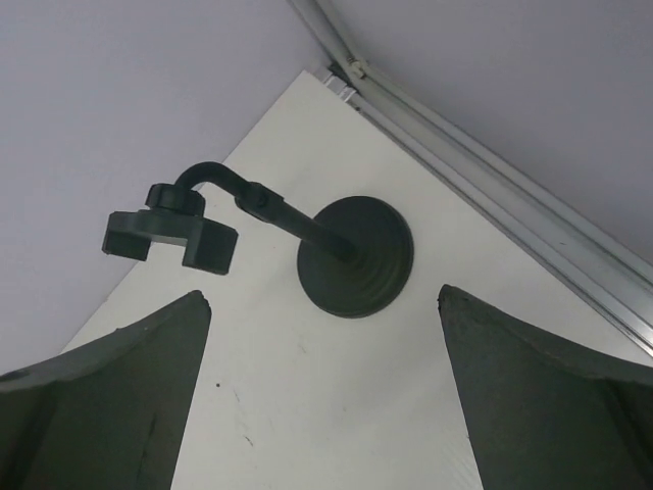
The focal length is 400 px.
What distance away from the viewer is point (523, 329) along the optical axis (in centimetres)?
9.9

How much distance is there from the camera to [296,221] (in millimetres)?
282

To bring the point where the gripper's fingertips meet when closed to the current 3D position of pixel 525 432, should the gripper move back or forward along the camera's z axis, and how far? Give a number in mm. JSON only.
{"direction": "back", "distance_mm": 64}

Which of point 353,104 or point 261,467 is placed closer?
point 261,467

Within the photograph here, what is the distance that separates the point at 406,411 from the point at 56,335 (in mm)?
493

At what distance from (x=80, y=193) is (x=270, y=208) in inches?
11.40

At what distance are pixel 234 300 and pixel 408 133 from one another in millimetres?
255

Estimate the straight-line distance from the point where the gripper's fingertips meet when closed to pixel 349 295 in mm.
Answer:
204

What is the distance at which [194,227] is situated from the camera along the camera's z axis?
17.8 centimetres

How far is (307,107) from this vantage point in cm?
46.0

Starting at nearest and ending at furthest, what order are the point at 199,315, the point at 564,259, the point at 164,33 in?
the point at 199,315 < the point at 564,259 < the point at 164,33

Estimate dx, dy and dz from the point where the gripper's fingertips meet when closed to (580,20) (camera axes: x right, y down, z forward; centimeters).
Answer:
(10.5, -11.1, 1.2)

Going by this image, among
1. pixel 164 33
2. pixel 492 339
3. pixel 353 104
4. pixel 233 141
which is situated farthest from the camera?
pixel 233 141

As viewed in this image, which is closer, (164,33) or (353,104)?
(164,33)

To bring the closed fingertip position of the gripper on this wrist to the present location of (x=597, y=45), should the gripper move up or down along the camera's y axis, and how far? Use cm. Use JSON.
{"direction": "up", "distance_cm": 10.2}

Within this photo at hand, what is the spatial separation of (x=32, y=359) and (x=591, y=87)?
68.4cm

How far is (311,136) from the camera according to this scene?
444 millimetres

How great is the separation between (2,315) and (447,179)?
0.535m

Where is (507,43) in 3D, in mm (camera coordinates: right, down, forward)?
(97, -111, 212)

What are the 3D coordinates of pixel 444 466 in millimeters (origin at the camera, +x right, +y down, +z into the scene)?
(85, 157, 287)

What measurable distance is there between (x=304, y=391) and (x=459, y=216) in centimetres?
20.6

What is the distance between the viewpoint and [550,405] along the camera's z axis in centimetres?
7.6

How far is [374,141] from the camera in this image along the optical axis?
0.399 metres

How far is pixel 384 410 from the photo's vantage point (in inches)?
12.60

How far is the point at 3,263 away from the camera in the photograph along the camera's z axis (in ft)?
1.425

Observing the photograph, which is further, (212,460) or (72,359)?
(212,460)

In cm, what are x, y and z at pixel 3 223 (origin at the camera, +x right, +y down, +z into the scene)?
(-33.4, -2.8, 40.6)
